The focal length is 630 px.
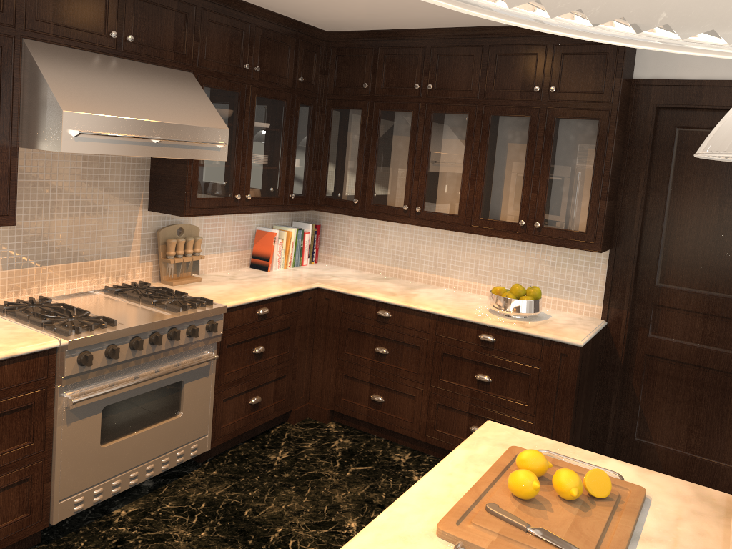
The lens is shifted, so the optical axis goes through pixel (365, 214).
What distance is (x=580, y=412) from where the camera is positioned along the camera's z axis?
3500 millimetres

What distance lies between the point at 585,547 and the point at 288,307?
105 inches

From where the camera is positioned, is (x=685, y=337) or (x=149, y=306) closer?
(x=149, y=306)

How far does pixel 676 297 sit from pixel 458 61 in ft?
6.22

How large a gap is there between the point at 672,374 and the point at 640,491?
2253 millimetres

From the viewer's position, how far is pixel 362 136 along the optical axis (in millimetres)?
4276

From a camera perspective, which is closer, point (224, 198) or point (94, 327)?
point (94, 327)

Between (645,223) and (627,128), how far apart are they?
57cm

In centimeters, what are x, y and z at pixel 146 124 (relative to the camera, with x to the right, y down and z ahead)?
(-99, -41, 284)

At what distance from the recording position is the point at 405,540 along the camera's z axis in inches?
56.3

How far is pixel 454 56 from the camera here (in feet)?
12.8

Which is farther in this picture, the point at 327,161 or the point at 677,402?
the point at 327,161

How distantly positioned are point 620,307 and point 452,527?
2.62m

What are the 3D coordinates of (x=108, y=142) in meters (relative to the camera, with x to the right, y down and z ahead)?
(-1.10, -0.31, 2.69)

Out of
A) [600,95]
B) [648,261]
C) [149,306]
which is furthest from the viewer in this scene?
[648,261]

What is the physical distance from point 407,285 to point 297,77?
5.17ft

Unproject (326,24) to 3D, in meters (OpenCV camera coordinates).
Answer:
(-0.26, -1.25, 4.14)

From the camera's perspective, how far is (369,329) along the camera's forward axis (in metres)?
3.94

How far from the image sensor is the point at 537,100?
365 cm

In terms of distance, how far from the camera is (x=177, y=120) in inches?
119

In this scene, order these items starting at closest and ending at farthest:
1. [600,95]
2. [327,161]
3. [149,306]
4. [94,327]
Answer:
[94,327], [149,306], [600,95], [327,161]

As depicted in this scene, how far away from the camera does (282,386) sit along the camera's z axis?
13.0 feet

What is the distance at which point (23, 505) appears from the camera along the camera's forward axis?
2565 millimetres
